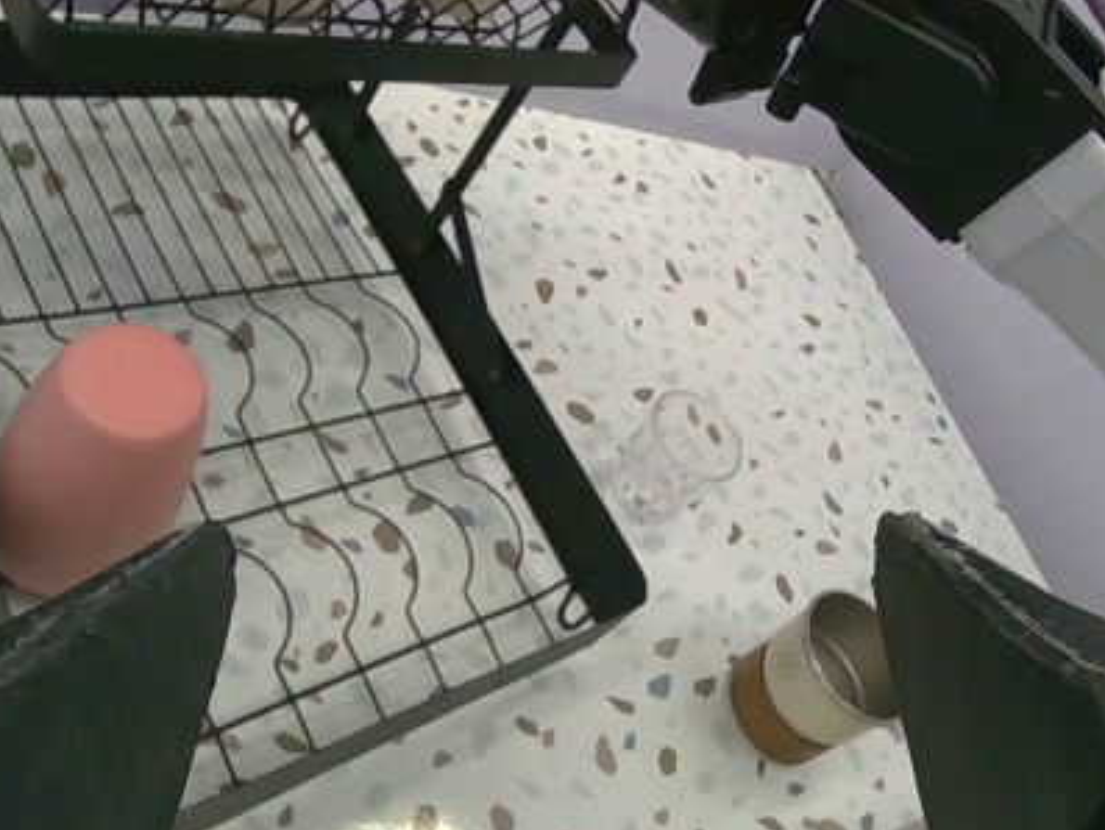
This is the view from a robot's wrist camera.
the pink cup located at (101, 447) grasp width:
6.9 centimeters
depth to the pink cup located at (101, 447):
38.2 centimeters
